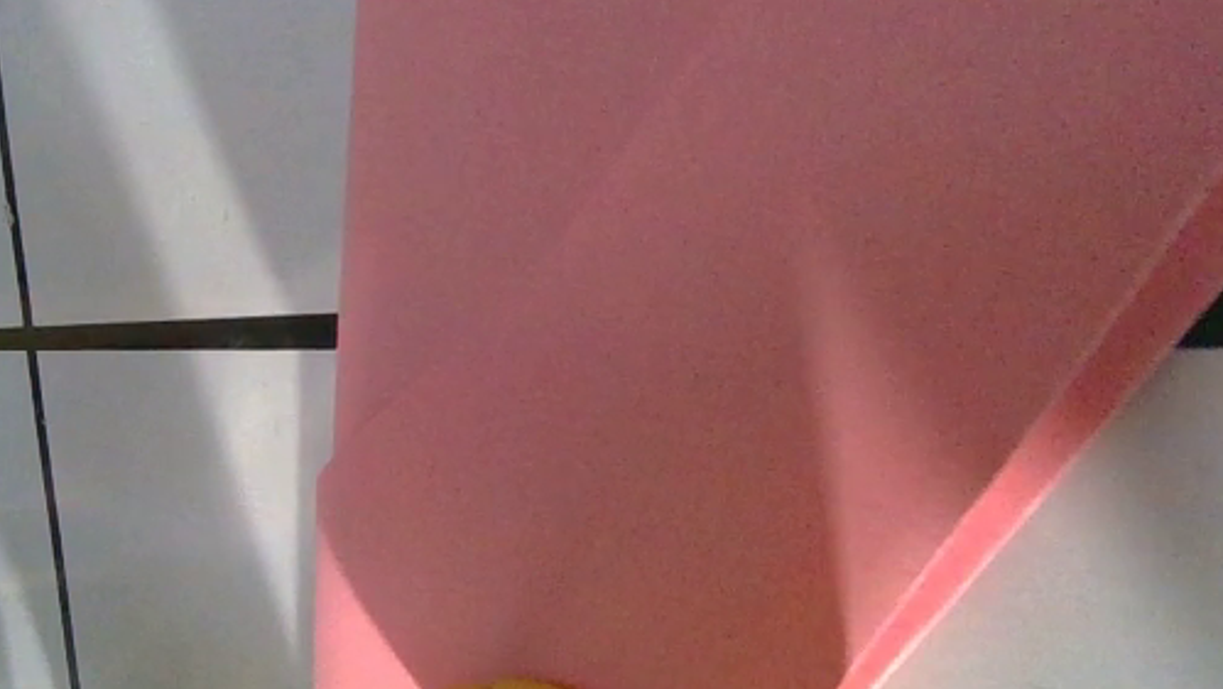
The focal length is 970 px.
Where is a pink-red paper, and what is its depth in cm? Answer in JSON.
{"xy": [802, 163], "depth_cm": 6.5}
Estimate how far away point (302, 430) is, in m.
0.112
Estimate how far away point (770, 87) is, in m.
0.066
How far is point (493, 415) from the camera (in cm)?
8.7
